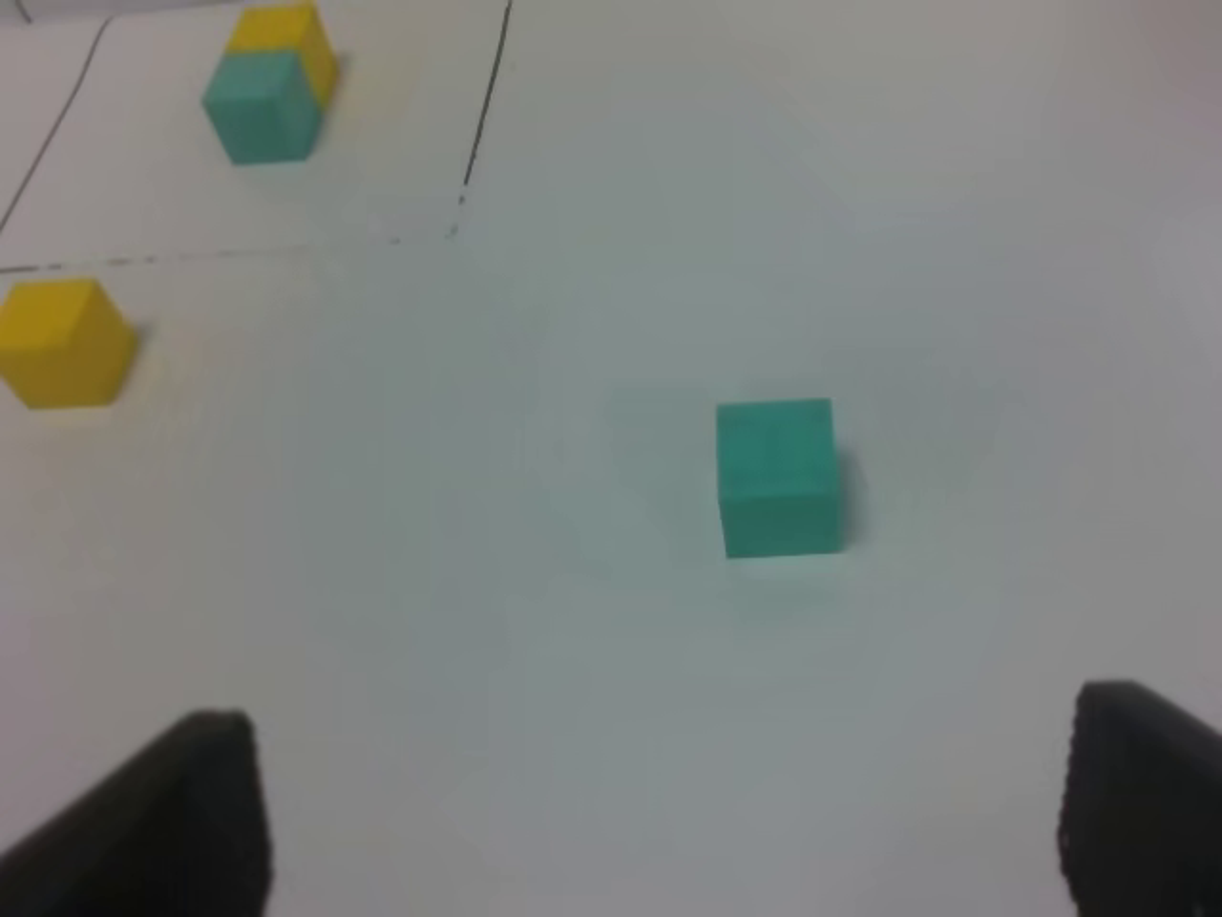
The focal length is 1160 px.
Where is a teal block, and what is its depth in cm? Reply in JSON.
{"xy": [778, 467], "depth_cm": 39.4}
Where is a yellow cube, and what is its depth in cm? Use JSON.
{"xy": [65, 339], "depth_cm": 48.7}
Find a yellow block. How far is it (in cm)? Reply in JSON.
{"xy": [287, 33], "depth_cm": 61.7}
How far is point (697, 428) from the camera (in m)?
0.459
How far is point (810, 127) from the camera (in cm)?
56.9
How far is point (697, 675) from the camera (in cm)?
39.1
